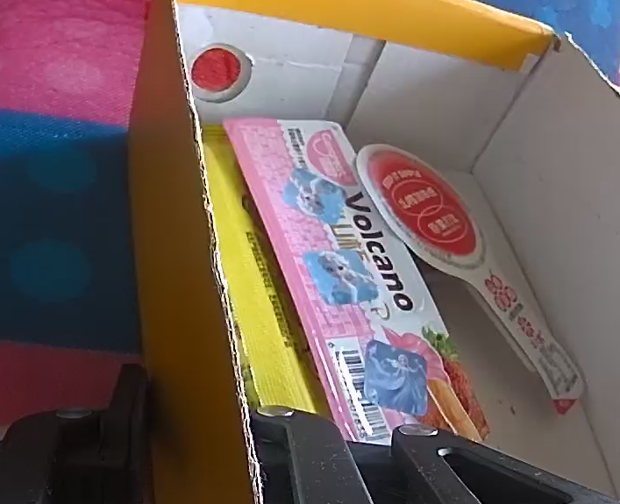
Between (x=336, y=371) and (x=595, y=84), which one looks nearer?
(x=336, y=371)

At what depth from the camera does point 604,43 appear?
1.231 feet

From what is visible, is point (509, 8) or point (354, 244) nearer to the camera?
point (354, 244)

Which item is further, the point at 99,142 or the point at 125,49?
the point at 125,49

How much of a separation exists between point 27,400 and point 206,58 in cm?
12.4

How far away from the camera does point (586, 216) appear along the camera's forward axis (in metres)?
0.21

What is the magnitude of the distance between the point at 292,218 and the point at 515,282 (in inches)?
3.63

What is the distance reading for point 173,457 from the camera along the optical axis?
0.12 meters

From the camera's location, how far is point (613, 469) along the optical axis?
0.619ft

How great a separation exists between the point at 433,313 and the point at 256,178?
69 millimetres

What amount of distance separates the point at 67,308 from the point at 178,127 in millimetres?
63

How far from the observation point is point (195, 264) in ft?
0.37

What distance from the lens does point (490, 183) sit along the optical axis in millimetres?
257

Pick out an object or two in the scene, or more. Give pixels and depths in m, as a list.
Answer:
- red paddle (438, 218): 0.225 m
- cardboard box (210, 262): 0.104 m
- pink Volcano packet (350, 262): 0.191 m

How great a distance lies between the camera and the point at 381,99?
0.785 ft

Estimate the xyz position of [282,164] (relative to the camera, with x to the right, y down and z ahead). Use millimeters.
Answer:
(-9, -29, 214)

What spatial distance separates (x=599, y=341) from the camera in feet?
0.67

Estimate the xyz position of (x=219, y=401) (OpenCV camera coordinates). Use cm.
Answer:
(-1.3, 2.3, 9.7)
